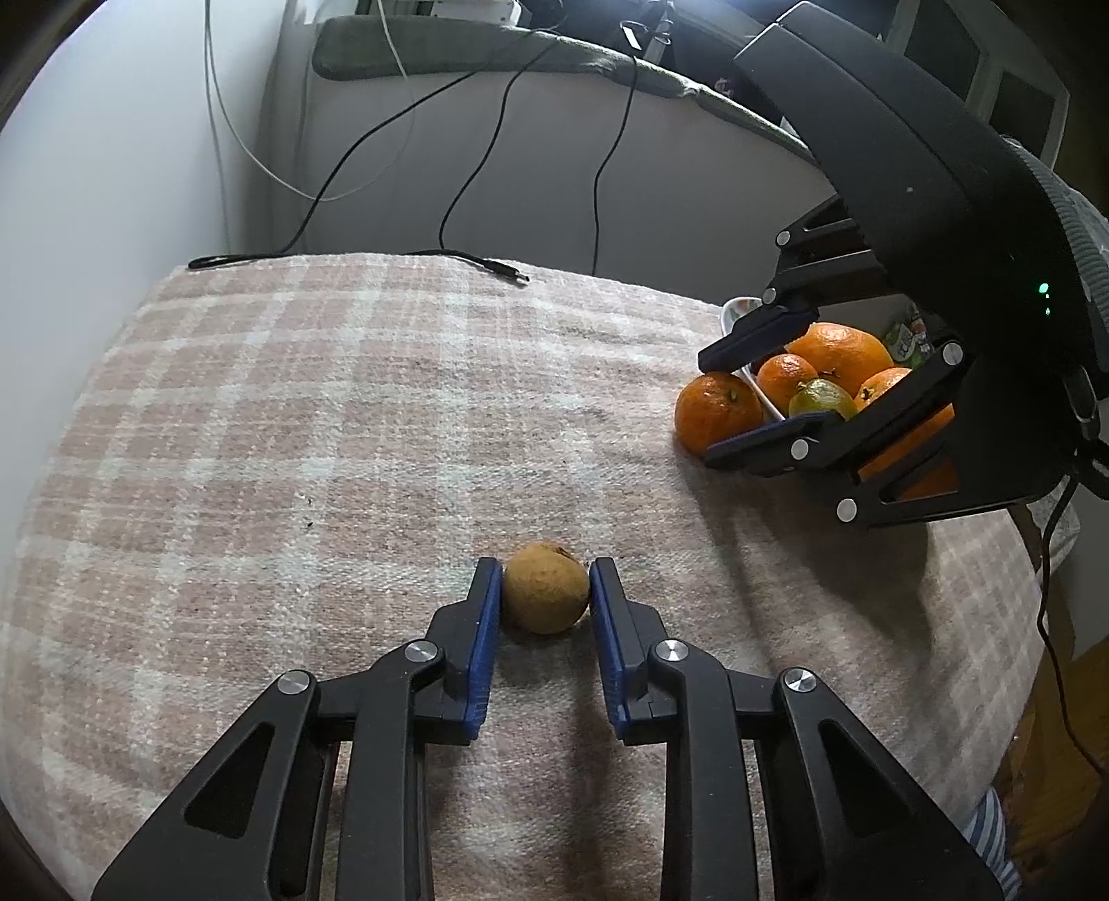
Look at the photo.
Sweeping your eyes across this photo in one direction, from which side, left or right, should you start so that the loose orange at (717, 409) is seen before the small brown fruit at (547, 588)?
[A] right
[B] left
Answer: [A]
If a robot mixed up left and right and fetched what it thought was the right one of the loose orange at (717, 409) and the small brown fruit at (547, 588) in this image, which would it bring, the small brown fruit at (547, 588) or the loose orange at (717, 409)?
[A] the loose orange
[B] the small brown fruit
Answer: [B]
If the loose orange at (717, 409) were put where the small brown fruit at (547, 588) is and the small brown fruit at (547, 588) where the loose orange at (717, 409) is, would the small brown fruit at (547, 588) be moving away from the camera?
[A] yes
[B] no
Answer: [A]
